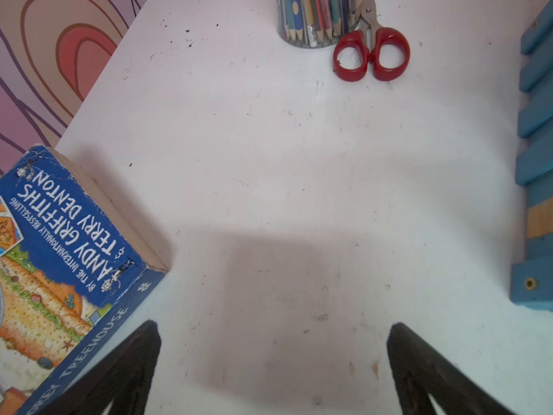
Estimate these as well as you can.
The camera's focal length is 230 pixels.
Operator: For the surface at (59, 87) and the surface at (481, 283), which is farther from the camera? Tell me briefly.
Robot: Probably the surface at (59, 87).
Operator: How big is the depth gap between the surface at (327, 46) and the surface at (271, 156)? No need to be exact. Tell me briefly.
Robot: 4 centimetres.
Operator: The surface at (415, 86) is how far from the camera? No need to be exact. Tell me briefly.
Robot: Somewhere near 19 centimetres.
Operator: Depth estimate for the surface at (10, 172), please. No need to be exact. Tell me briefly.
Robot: The surface at (10, 172) sits about 16 centimetres away.
